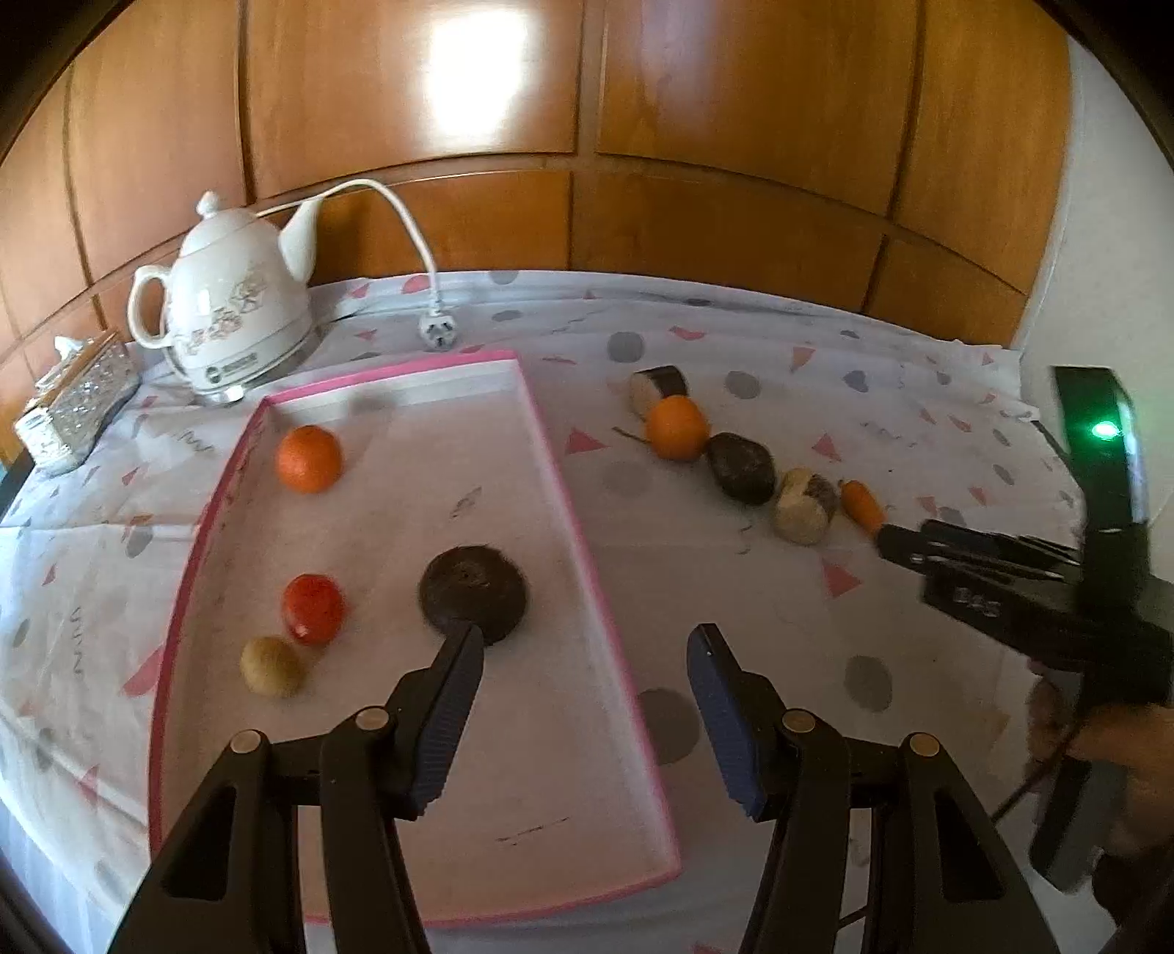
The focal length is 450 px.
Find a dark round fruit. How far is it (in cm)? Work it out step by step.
Position in the image: (474, 592)
Edges: (421, 579), (527, 606)
Apparent span = √((527 − 421)² + (606 − 579)²) = 109 px
Physical span ≈ 4.3 cm
Depth = focal length × physical span / apparent span = 450 × 4.3 / 109 = 17.8 cm
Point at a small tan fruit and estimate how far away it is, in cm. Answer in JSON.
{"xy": [271, 666], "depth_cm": 13.6}
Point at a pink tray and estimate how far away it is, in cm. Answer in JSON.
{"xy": [513, 709], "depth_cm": 15.6}
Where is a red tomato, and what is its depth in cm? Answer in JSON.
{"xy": [314, 607], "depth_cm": 15.6}
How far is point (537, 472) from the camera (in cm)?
24.6
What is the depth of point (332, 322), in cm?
40.4
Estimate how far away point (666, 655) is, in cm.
17.9
